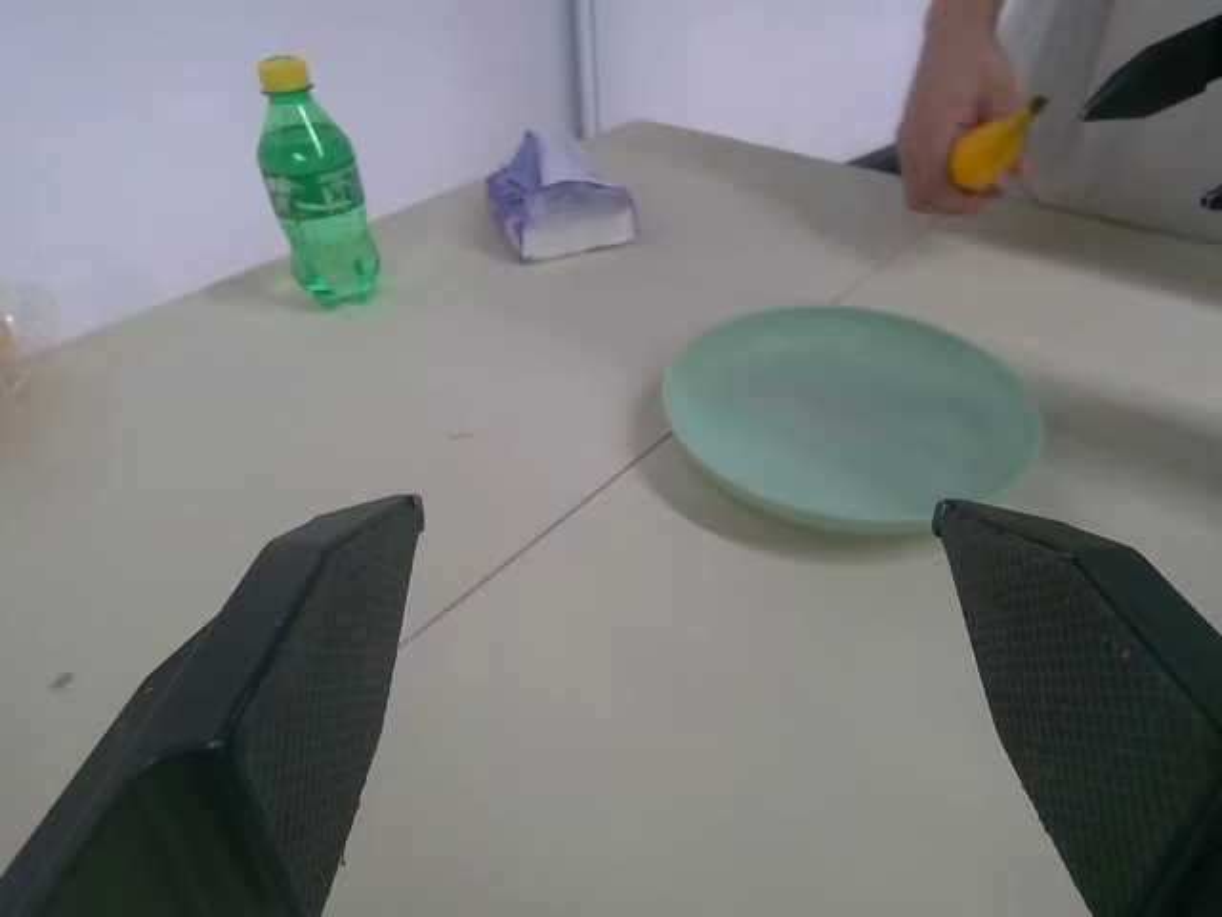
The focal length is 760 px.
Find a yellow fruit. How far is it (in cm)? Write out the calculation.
Position in the image: (984, 151)
Opposite edges: (989, 123), (1012, 169)
Size in pixels = √((1012 - 989)² + (169 - 123)²) = 51 px
Actual size ≈ 3.2 cm
Distance from the camera = focal length × actual size / size in pixels = 760 × 3.2 / 51 = 47.7 cm
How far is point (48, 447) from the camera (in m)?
0.425
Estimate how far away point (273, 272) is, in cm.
60.0
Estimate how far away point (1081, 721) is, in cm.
7.2
